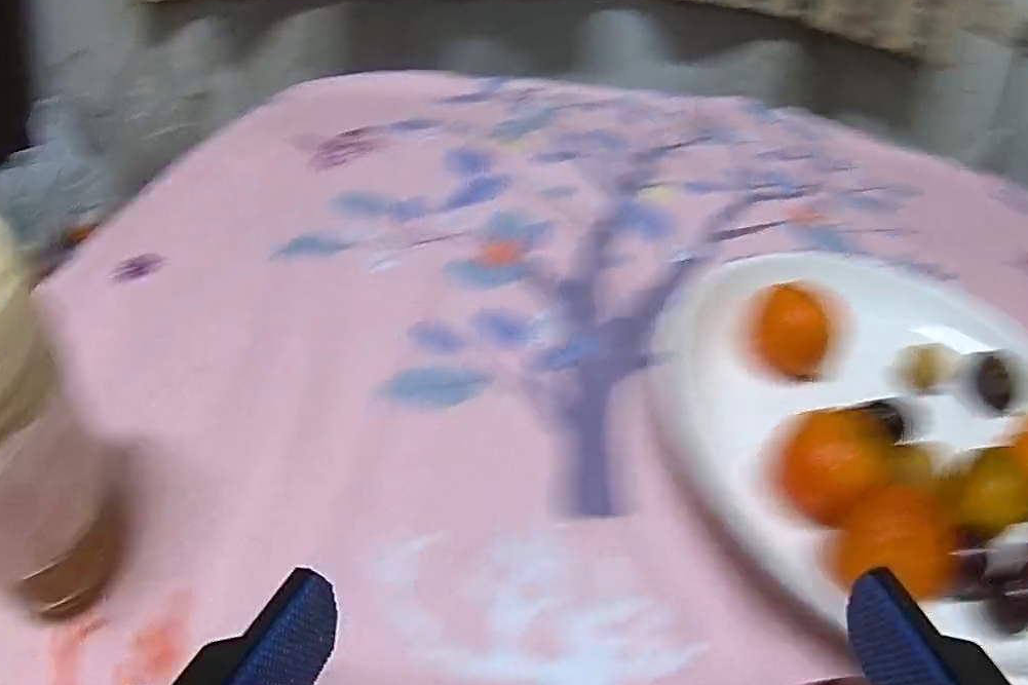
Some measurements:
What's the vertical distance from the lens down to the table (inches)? 7 inches.
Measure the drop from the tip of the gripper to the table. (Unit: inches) 3 inches.
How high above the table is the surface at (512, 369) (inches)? 0 inches.
